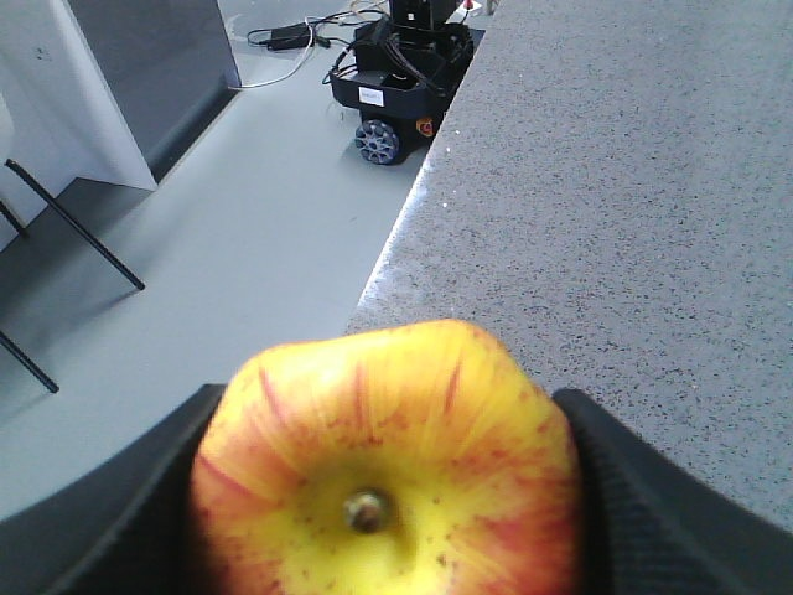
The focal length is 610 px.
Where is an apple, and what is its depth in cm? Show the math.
Location: (392, 461)
Edges: (195, 457), (576, 457)
Size in pixels = 576 − 195 = 381 px
Actual size ≈ 5.9 cm
Depth = focal length × actual size ÷ size in pixels = 610 × 5.9 ÷ 381 = 9.4 cm
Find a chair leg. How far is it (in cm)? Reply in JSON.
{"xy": [81, 229], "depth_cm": 160.4}
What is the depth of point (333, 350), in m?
0.096
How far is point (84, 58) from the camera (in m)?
1.689
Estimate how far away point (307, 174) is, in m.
2.017
